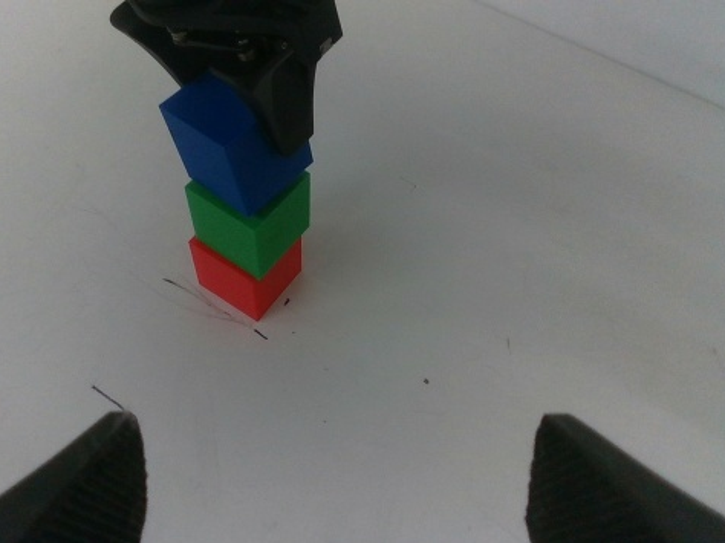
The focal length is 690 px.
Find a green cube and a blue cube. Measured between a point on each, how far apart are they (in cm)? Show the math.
Green cube: at (251, 239), depth ~ 36.7 cm
Blue cube: at (234, 162), depth ~ 32.3 cm
Difference in the image plane ~ 3.4 cm
Depth difference = 36.7 - 32.3 = 4.4 cm
Distance = sqrt(difference in the image plane**2 + depth difference**2) = sqrt(3.4**2 + 4.4**2) = 5.6 cm
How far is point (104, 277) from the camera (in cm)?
46.8
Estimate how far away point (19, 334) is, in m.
0.445
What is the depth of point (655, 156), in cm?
51.9
